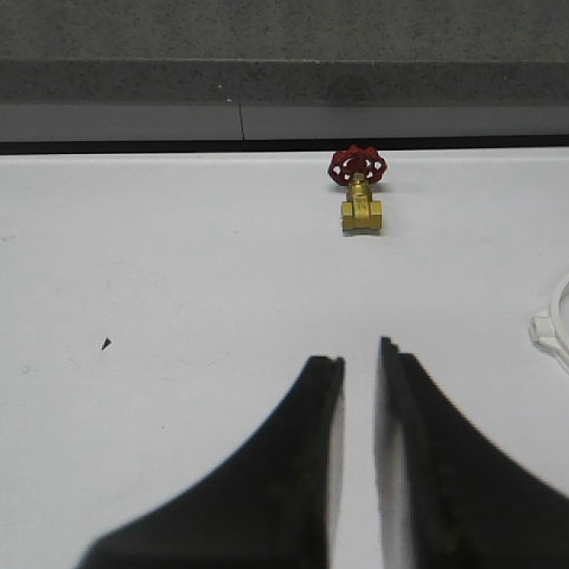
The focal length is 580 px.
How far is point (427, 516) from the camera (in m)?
0.068
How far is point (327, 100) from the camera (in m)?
0.537
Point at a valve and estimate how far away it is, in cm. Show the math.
Position in the image: (357, 166)
Opposite edges: (357, 146), (357, 229)
Apparent size = 229 - 146 = 83 px
Real size ≈ 7.3 cm
Distance = focal length · real size / apparent size = 580 · 7.3 / 83 = 51.0 cm
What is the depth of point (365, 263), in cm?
47.1
